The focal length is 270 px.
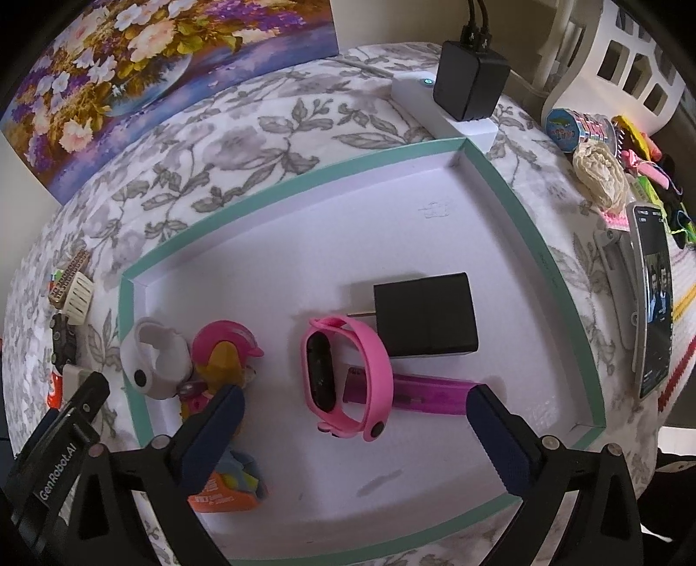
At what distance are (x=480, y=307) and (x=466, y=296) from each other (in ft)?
0.11

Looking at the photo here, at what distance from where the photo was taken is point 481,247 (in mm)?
163

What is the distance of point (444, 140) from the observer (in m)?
0.16

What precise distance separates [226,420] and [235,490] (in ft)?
0.23

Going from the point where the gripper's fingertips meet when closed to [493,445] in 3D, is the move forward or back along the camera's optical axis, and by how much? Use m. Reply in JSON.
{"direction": "back", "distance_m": 0.052}

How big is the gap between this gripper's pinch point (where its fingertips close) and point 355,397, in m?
0.01

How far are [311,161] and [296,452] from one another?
0.21 metres

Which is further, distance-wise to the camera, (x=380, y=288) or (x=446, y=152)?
(x=446, y=152)

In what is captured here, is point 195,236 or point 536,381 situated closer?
point 536,381

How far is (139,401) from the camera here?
0.13m

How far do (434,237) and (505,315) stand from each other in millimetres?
69

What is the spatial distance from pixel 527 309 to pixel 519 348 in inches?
1.07

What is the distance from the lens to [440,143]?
158 millimetres

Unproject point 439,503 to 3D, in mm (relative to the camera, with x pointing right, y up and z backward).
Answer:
(53, -120, -125)

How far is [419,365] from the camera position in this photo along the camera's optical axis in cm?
14.7

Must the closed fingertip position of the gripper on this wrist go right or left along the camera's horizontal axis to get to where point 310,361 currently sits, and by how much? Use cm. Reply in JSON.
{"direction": "left", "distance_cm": 2.3}

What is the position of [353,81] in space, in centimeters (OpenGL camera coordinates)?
(0.1, 25.8, -22.6)

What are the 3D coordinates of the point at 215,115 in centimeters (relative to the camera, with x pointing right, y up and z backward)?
(-16.8, 23.3, -23.2)

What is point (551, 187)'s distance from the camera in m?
0.18

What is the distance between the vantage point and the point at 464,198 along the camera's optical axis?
0.571 feet

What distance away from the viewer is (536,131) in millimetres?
199

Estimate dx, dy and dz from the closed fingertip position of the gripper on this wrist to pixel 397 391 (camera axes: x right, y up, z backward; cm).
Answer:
(2.3, -0.8, -0.7)

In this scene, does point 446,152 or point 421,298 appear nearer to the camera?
point 421,298

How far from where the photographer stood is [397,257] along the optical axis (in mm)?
166

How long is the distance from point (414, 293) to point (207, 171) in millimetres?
222
